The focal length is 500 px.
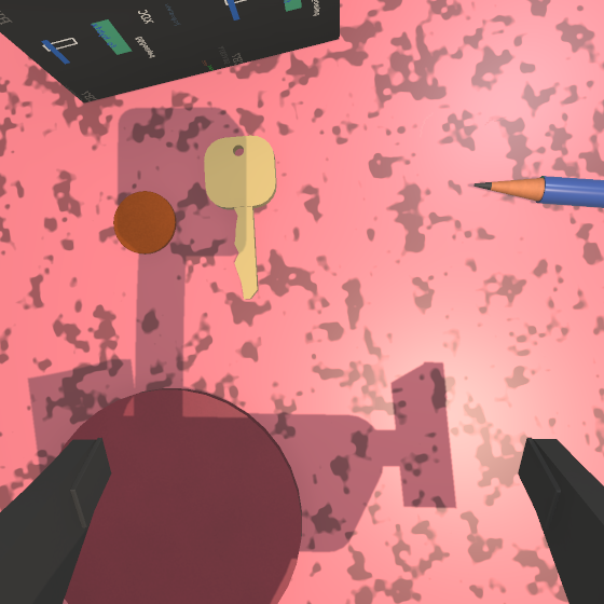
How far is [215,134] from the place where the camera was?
7.18 inches

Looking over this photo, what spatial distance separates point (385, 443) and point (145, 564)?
0.309ft

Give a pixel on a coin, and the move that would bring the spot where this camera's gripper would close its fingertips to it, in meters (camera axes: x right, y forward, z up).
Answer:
(145, 222), offset (-0.059, 0.062, 0.065)

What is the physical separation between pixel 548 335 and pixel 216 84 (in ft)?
0.486

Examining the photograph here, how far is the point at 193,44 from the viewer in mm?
164

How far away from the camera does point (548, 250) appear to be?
0.173m

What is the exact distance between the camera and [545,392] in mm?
172

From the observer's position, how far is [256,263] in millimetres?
178

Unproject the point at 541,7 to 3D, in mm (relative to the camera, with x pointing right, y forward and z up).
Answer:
(84, 176, 104)

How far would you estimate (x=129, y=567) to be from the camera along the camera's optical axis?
17.6 cm

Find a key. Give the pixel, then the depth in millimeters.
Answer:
(242, 193), 177 millimeters

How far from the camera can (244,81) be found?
7.17 inches

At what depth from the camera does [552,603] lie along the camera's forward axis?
0.170m

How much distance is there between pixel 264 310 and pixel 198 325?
0.025m

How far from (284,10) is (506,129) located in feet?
0.280

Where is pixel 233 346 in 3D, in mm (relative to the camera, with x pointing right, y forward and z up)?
(-25, 180, -16)

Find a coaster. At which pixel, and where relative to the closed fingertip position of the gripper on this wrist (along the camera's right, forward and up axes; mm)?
(188, 506), offset (-42, 56, -35)
